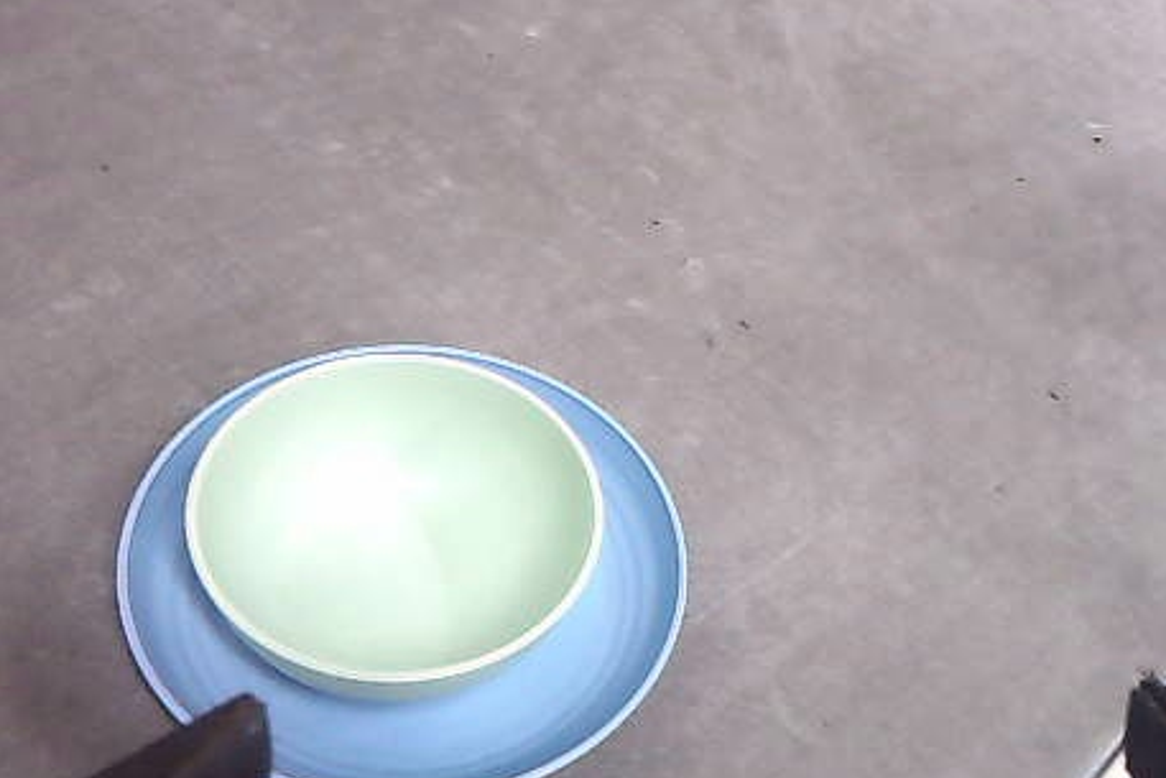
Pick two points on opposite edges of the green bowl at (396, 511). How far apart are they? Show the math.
Actual span: about 14.2 cm
Edges: (217, 608), (570, 431)
Span in the image = sqrt((570 - 217)^2 + (608 - 431)^2) = 395 px
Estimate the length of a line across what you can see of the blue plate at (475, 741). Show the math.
Actual span: about 20.4 cm
Edges: (118, 576), (685, 576)
Span in the image = 685 - 118 = 567 px
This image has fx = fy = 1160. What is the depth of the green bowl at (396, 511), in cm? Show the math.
Depth = focal length * actual span / span in the image = 1160 * 14.2 / 395 = 41.7 cm
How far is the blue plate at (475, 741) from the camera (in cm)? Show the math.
Depth = focal length * actual span / span in the image = 1160 * 20.4 / 567 = 41.7 cm
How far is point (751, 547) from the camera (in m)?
0.490
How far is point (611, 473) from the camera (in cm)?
48.8
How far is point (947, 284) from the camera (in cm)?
63.6
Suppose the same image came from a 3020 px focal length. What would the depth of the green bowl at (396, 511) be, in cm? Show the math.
Depth = focal length * actual span / span in the image = 3020 * 14.2 / 395 = 108.6 cm
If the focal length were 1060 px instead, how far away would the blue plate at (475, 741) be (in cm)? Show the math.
Depth = focal length * actual span / span in the image = 1060 * 20.4 / 567 = 38.1 cm
